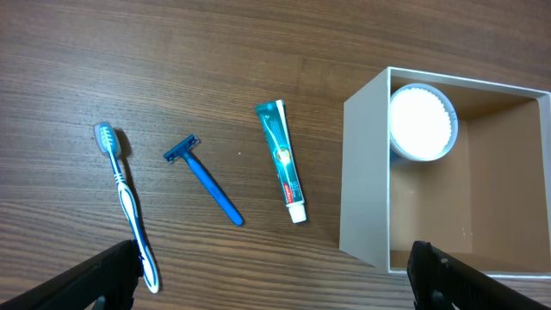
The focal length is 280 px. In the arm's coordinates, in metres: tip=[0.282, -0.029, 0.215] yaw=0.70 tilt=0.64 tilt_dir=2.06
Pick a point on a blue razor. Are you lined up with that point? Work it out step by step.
Blue razor: pixel (181, 150)
Where the gripper would land, going straight down: (243, 218)
Error right in the picture ≈ -0.071 m
Error up in the picture ≈ 0.073 m
Picture right, in the arm's axes = (cos(yaw), sin(yaw)) = (cos(0.70), sin(0.70)) = (0.765, 0.644)
Picture up, in the arm's axes = (-sin(yaw), cos(yaw)) = (-0.644, 0.765)
Move = error right × picture right + error up × picture up = -0.071 × (0.765, 0.644) + 0.073 × (-0.644, 0.765) = (-0.101, 0.010) m
Target = tip + move = (0.282, -0.029) + (-0.101, 0.010) = (0.181, -0.019) m
Distance to move = √((-0.101)² + 0.010²) = 0.101 m
Lined up (within 0.02 m)? 0.101 ≥ 0.02, so no
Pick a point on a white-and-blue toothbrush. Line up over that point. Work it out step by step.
White-and-blue toothbrush: pixel (106, 137)
Where the gripper would land, going straight down: (243, 218)
Error right in the picture ≈ -0.144 m
Error up in the picture ≈ 0.082 m
Picture right, in the arm's axes = (cos(yaw), sin(yaw)) = (cos(0.70), sin(0.70)) = (0.765, 0.644)
Picture up, in the arm's axes = (-sin(yaw), cos(yaw)) = (-0.644, 0.765)
Move = error right × picture right + error up × picture up = -0.144 × (0.765, 0.644) + 0.082 × (-0.644, 0.765) = (-0.163, -0.030) m
Target = tip + move = (0.282, -0.029) + (-0.163, -0.030) = (0.119, -0.059) m
Distance to move = √((-0.163)² + (-0.030)²) = 0.166 m
Lined up already (within 0.02 m)? 0.166 ≥ 0.02, so no
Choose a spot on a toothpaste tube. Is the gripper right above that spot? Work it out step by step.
Toothpaste tube: pixel (270, 111)
Where the gripper would land, going straight down: (243, 218)
Error right in the picture ≈ 0.028 m
Error up in the picture ≈ 0.124 m
Picture right, in the arm's axes = (cos(yaw), sin(yaw)) = (cos(0.70), sin(0.70)) = (0.765, 0.644)
Picture up, in the arm's axes = (-sin(yaw), cos(yaw)) = (-0.644, 0.765)
Move = error right × picture right + error up × picture up = 0.028 × (0.765, 0.644) + 0.124 × (-0.644, 0.765) = (-0.058, 0.113) m
Target = tip + move = (0.282, -0.029) + (-0.058, 0.113) = (0.224, 0.084) m
Distance to move = √((-0.058)² + 0.113²) = 0.127 m
Lined up (within 0.02 m)? 0.127 ≥ 0.02, so no
